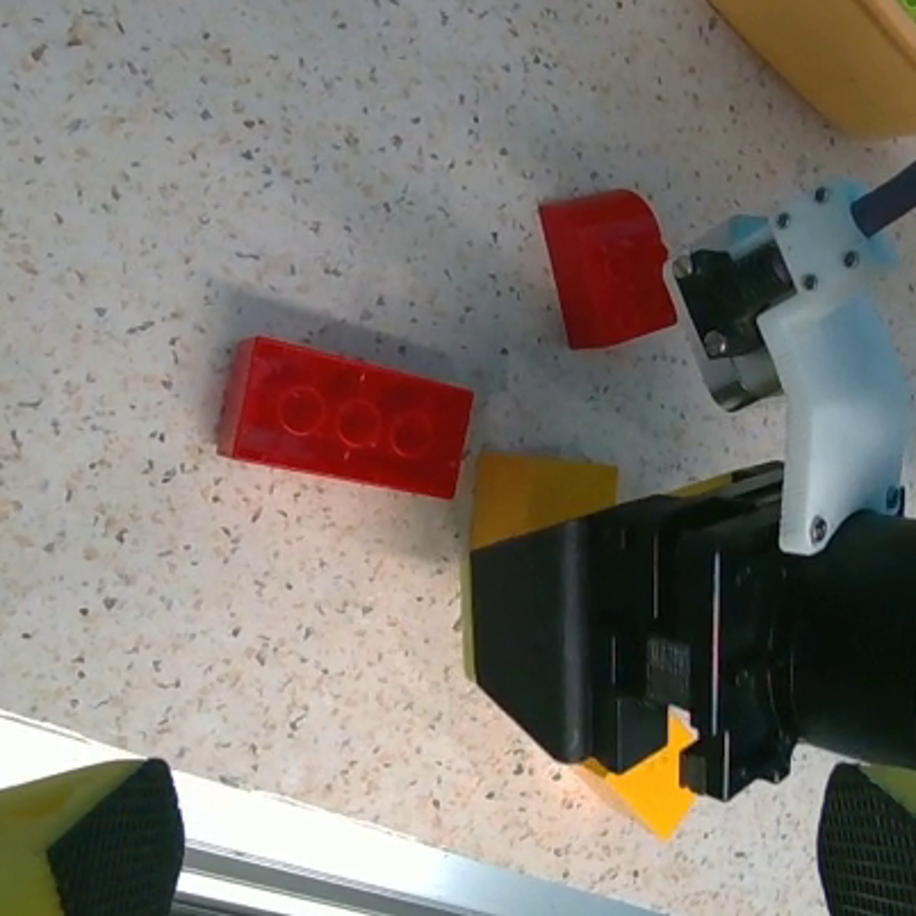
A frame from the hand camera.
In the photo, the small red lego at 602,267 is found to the right of the gripper.
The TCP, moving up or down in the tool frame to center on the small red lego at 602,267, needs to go 0.7 cm up.
